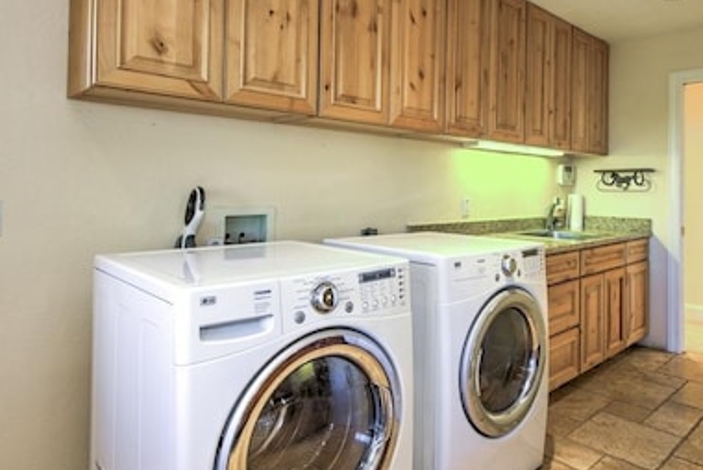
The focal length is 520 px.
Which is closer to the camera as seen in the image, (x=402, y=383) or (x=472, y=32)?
(x=402, y=383)

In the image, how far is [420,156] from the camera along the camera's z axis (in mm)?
2905

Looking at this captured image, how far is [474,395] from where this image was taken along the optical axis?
1.70 meters

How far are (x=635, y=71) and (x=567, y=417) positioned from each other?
106 inches

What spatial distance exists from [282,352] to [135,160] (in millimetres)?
1103

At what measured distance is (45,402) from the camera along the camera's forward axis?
70.4 inches

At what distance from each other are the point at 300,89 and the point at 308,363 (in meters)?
1.12

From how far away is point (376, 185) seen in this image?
2677 millimetres

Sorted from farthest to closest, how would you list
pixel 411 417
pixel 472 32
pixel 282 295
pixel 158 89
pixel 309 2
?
pixel 472 32 > pixel 309 2 > pixel 158 89 > pixel 411 417 > pixel 282 295

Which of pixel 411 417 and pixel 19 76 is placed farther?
pixel 19 76

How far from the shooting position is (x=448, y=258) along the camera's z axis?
1.65 meters

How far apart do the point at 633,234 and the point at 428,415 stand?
2765 mm

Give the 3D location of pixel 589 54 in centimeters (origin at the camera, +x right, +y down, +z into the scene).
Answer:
(175, -131, 368)

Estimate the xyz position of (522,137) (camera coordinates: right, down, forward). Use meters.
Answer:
(1.03, -0.58, 3.04)

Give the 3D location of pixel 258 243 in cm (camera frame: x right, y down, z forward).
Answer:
(-36, 4, 213)

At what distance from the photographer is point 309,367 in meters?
1.31

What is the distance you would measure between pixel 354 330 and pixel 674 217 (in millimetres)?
3297

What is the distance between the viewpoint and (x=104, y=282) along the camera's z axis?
61.1 inches

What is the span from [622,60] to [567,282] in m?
2.11

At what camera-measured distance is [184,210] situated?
2.03m

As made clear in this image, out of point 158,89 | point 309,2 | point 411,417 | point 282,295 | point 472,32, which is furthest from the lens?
point 472,32

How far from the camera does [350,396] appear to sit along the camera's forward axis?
1399 millimetres

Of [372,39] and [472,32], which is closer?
[372,39]
